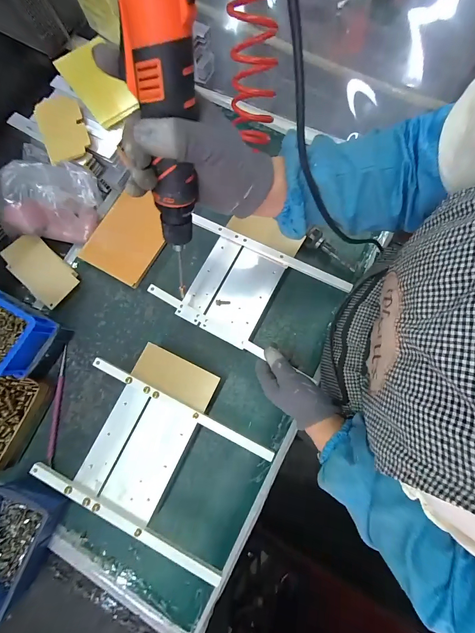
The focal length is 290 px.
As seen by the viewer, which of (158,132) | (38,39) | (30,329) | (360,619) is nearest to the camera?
(158,132)

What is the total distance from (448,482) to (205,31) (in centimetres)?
76.0

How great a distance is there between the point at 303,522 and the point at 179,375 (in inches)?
37.06

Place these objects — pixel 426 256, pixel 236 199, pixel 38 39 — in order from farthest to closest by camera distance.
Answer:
pixel 38 39 > pixel 236 199 > pixel 426 256

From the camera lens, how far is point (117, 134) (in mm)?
490

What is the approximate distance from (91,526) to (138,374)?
256mm

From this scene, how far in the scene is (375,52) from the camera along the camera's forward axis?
1.993ft

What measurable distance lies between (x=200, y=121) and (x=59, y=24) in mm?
722

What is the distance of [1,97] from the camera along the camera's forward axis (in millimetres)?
608

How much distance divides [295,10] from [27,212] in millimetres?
524

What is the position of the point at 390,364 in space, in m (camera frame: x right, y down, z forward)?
(0.131, 0.041, 0.242)

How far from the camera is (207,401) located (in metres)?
0.423

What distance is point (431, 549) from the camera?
26.1cm

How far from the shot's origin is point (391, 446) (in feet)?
0.741

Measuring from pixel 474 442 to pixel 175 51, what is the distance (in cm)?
29.9

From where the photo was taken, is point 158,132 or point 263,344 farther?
point 263,344

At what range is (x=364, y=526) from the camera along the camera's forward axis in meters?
0.310

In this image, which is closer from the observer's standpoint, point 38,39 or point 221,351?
point 221,351

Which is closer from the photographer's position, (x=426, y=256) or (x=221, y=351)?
(x=426, y=256)

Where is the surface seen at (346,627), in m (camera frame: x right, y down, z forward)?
(0.274, 0.774, 0.748)

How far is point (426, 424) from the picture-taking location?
19.5 cm

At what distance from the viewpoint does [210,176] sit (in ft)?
0.755

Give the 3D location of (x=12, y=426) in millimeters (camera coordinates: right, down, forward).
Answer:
(-349, 169, 475)
